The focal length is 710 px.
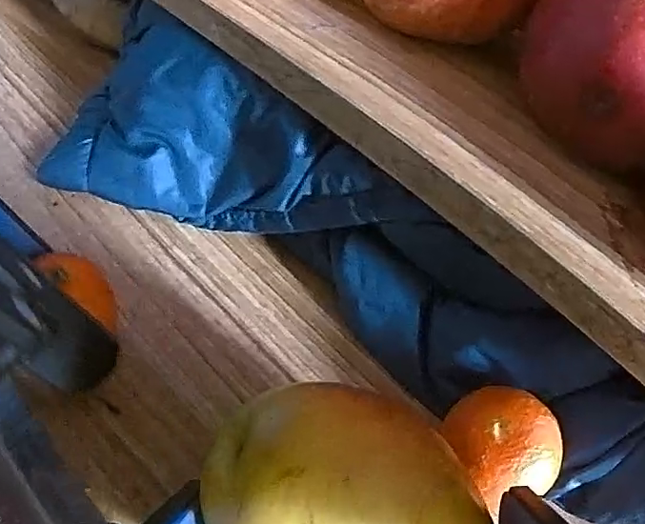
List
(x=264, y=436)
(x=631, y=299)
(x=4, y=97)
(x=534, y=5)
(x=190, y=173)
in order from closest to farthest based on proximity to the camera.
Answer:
(x=264, y=436), (x=631, y=299), (x=534, y=5), (x=190, y=173), (x=4, y=97)

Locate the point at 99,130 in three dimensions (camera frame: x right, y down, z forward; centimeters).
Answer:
(-7.7, -4.7, 23.7)

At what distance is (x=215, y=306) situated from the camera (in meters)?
0.211

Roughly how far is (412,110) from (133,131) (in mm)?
95

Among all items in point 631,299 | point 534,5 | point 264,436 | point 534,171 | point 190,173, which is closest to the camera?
point 264,436

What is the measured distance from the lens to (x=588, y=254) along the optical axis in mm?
163

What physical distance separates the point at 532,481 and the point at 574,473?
18 millimetres

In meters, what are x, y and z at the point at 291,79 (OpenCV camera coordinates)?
(-0.009, -0.052, 0.200)

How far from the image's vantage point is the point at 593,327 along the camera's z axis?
0.157 m

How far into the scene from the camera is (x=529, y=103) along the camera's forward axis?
0.650ft

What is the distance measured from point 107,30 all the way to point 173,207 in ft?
0.371

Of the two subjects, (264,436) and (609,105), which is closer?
(264,436)

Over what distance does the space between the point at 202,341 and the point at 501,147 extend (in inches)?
3.90

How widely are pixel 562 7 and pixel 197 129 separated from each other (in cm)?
11.8

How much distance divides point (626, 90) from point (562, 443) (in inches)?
3.62

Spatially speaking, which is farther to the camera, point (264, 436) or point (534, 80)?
point (534, 80)

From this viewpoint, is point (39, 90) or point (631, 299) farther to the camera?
point (39, 90)

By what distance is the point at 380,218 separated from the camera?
7.77 inches

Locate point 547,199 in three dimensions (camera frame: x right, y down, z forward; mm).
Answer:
(57, -16, 174)

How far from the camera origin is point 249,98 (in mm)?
217

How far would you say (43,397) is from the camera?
175 millimetres

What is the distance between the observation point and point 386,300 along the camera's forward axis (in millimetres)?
206

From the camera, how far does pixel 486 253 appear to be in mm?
183
